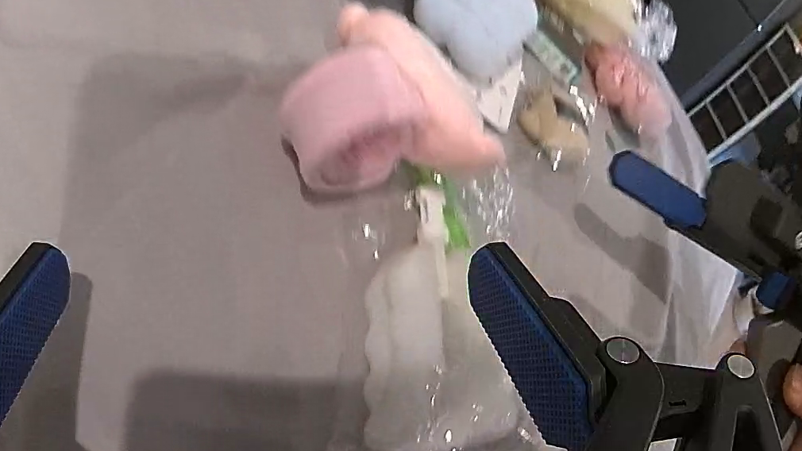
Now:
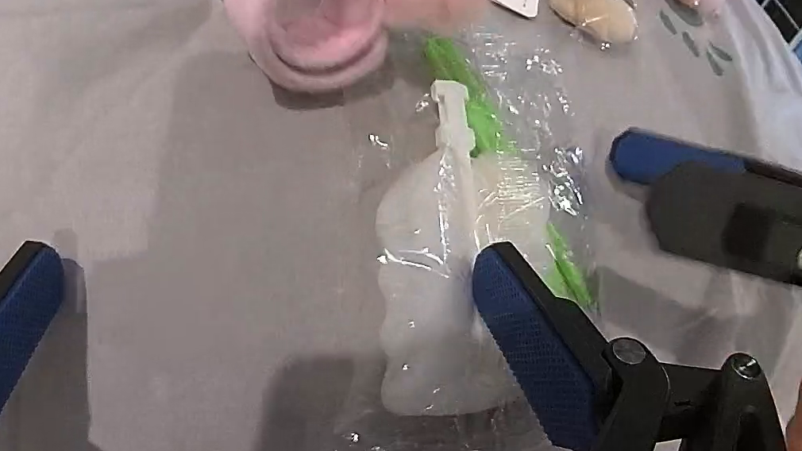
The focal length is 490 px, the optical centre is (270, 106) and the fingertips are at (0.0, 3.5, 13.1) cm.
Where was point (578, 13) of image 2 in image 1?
[542, 133]
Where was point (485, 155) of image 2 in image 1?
[456, 252]
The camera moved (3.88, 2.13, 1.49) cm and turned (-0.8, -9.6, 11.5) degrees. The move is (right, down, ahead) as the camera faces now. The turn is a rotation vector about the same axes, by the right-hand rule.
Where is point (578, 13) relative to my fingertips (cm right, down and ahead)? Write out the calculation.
In image 1: (542, 133)
Lens distortion: too large to triangulate
Depth by eye ≈ 18.6 cm
Right of the camera ≈ 13.9 cm
Down from the camera ≈ -4.2 cm
From the fingertips = (right, down, depth) - fingertips = (13.9, -4.2, 18.6) - (0.0, 3.5, 13.1) = (13.9, -7.7, 5.5) cm
Between the fingers? no
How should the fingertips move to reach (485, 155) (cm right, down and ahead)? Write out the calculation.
In image 1: (456, 252)
Lens distortion: too large to triangulate
Depth by eye ≈ 13.2 cm
Right of the camera ≈ 6.2 cm
Down from the camera ≈ 1.4 cm
From the fingertips = (right, down, depth) - fingertips = (6.2, 1.4, 13.2) - (0.0, 3.5, 13.1) = (6.2, -2.1, 0.1) cm
Between the fingers? no
